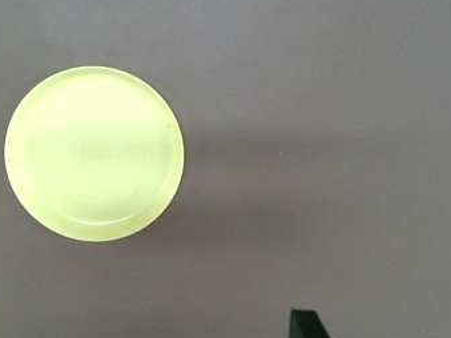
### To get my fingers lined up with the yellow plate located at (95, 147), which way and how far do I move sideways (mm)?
Looks like 72 millimetres to the left.

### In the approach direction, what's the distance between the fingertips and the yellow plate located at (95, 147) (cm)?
Estimated 38.7 centimetres.

